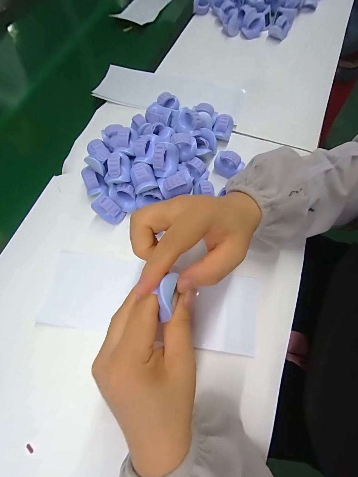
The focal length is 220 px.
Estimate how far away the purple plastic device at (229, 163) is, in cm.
30.9
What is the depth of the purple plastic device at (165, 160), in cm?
27.6
